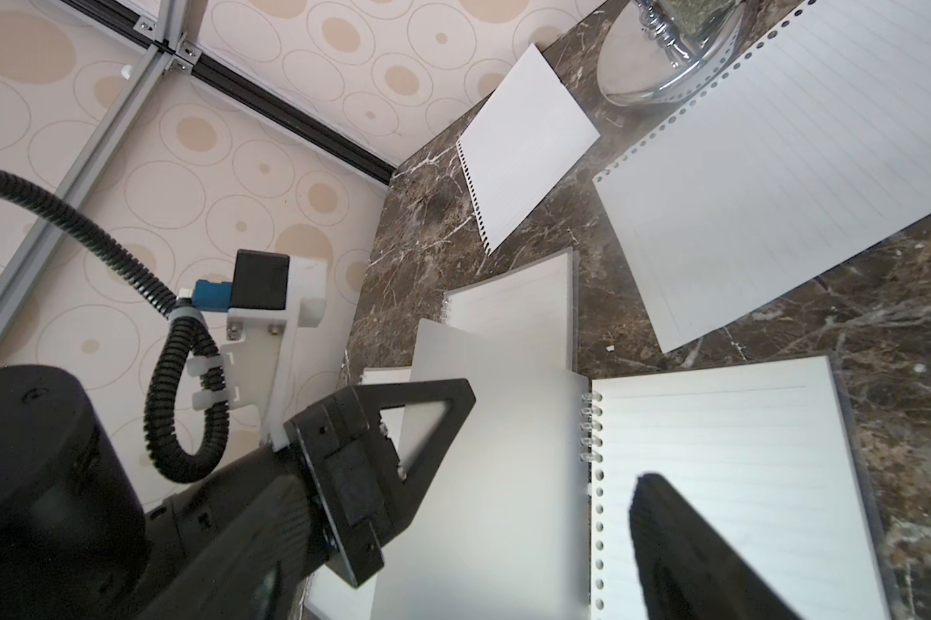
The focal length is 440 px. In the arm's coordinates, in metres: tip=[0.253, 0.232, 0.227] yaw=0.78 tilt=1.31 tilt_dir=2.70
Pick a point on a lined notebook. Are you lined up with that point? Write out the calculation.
Lined notebook: at (929, 71)
Going straight down, the gripper lands at: (841, 568)
Gap right in the image: about 0.135 m
Gap up in the image: about 0.206 m
Image right, in the arm's axes = (cos(yaw), sin(yaw)) = (cos(0.78), sin(0.78)) = (0.711, 0.703)
Image up, in the arm's axes = (-sin(yaw), cos(yaw)) = (-0.703, 0.711)
Move = gap right * image right + gap up * image up = 0.135 * (0.711, 0.703) + 0.206 * (-0.703, 0.711) = (-0.049, 0.241) m
New position = tip + move = (0.253, 0.232) + (-0.049, 0.241) = (0.204, 0.473) m
Distance to move = sqrt((-0.049)^2 + 0.241^2) = 0.246 m
Lined up (within 0.02 m)? 0.246 >= 0.02, so no
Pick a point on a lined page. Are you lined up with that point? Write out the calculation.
Lined page: at (736, 430)
Going straight down, the gripper lands at: (841, 568)
Gap right in the image: about -0.024 m
Gap up in the image: about 0.061 m
Image right, in the arm's axes = (cos(yaw), sin(yaw)) = (cos(0.78), sin(0.78)) = (0.711, 0.703)
Image up, in the arm's axes = (-sin(yaw), cos(yaw)) = (-0.703, 0.711)
Move = gap right * image right + gap up * image up = -0.024 * (0.711, 0.703) + 0.061 * (-0.703, 0.711) = (-0.060, 0.026) m
New position = tip + move = (0.253, 0.232) + (-0.060, 0.026) = (0.193, 0.258) m
Distance to move = sqrt((-0.060)^2 + 0.026^2) = 0.065 m
Lined up (within 0.02 m)? 0.065 >= 0.02, so no
